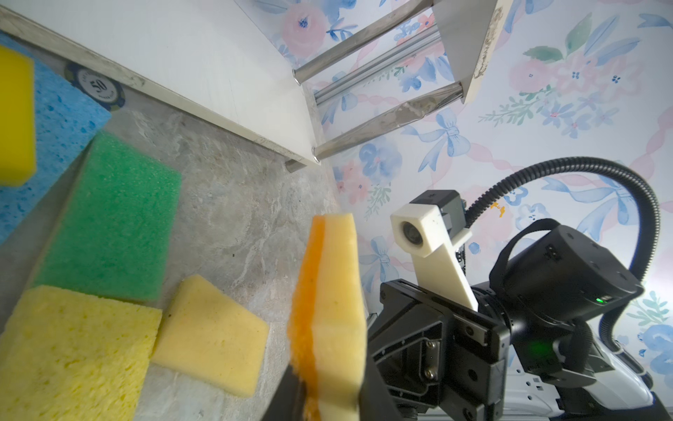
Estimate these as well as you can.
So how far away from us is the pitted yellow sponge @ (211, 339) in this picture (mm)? 222 mm
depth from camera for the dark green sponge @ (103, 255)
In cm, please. 16.7 cm
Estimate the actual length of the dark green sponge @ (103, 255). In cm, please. 11.4 cm
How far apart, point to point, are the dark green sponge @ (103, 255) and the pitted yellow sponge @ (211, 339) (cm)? 11.1 cm
